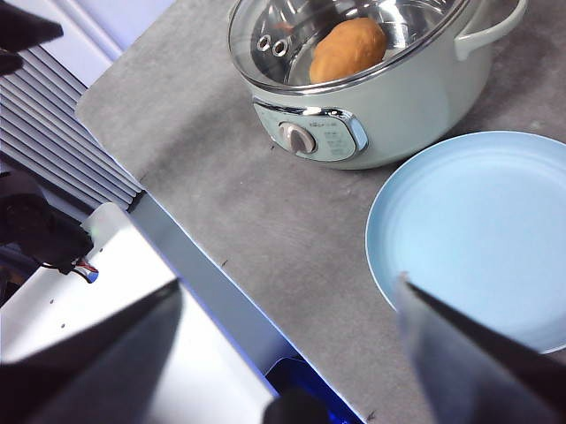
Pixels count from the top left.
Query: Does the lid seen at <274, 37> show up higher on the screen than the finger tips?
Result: Yes.
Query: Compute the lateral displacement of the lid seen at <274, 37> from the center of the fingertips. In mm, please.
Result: Centering the tool tip on the lid seen at <274, 37> calls for a sideways translation of 16 mm left.
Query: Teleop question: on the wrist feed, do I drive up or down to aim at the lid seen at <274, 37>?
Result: In this camera frame, the fingers aim at the lid seen at <274, 37> once they move up.
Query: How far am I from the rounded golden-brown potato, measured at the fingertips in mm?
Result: The separation between the fingertips and the rounded golden-brown potato measures 314 mm.
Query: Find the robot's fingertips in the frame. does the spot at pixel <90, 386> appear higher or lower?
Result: In the frame, the spot at pixel <90, 386> appears lower than the robot's fingertips.
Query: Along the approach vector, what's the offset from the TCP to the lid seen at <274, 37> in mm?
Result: The axial distance from the jaws to the lid seen at <274, 37> is 371 mm.
